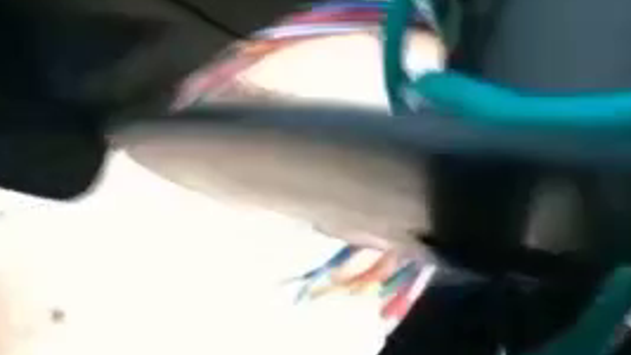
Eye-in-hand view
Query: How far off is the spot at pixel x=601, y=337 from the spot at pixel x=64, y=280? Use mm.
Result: Roughly 324 mm in a straight line.
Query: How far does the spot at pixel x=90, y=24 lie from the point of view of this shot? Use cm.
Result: Roughly 9.3 cm.
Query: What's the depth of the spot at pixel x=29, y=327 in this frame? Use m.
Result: That's 0.345 m.
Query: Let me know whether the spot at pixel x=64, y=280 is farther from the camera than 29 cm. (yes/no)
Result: yes
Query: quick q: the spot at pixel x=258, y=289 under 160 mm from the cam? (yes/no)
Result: no
